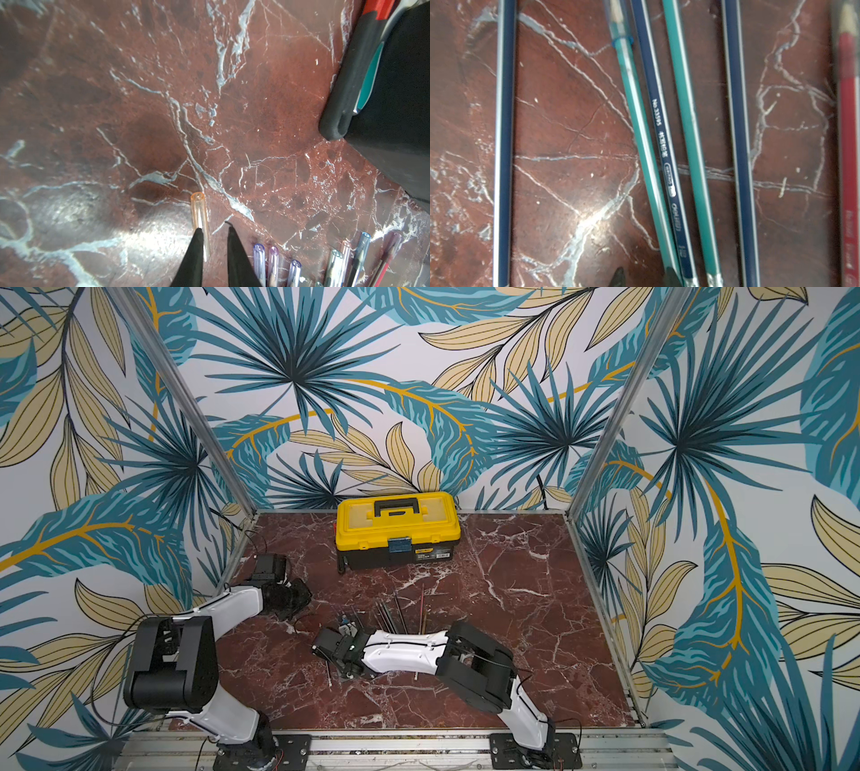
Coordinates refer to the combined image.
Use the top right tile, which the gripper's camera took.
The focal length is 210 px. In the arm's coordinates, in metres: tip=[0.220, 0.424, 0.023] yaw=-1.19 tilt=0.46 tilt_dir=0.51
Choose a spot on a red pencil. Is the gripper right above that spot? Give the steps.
Red pencil: pixel (850, 140)
Going straight down, the gripper lands at: (645, 267)
Gap right in the image ≈ 0.088 m
Gap up in the image ≈ 0.059 m
Image right, in the arm's axes = (cos(yaw), sin(yaw)) = (cos(-1.19), sin(-1.19)) = (0.372, -0.928)
Image up, in the arm's axes = (-sin(yaw), cos(yaw)) = (0.928, 0.372)
Move = gap right × image right + gap up × image up = 0.088 × (0.372, -0.928) + 0.059 × (0.928, 0.372) = (0.087, -0.060) m
Target = tip + move = (0.220, 0.424) + (0.087, -0.060) = (0.307, 0.364) m
Distance to move = √(0.087² + (-0.060)²) = 0.106 m
Lined up (within 0.02 m)? 0.106 ≥ 0.02, so no
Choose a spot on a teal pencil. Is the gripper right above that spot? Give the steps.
Teal pencil: pixel (646, 159)
Going straight down, the gripper lands at: (645, 267)
Gap right in the image ≈ 0.000 m
Gap up in the image ≈ 0.052 m
Image right, in the arm's axes = (cos(yaw), sin(yaw)) = (cos(-1.19), sin(-1.19)) = (0.372, -0.928)
Image up, in the arm's axes = (-sin(yaw), cos(yaw)) = (0.928, 0.372)
Move = gap right × image right + gap up × image up = 0.000 × (0.372, -0.928) + 0.052 × (0.928, 0.372) = (0.048, 0.019) m
Target = tip + move = (0.220, 0.424) + (0.048, 0.019) = (0.268, 0.443) m
Distance to move = √(0.048² + 0.019²) = 0.052 m
Lined up (within 0.02 m)? 0.052 ≥ 0.02, so no
